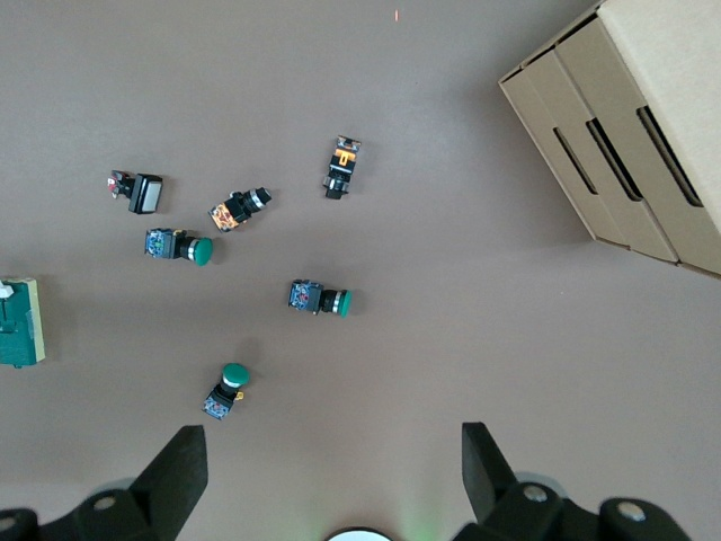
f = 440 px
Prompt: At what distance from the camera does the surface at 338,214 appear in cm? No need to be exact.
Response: 58 cm

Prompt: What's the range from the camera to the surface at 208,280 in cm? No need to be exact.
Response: 60 cm

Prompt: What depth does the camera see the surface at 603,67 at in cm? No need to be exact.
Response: 32 cm

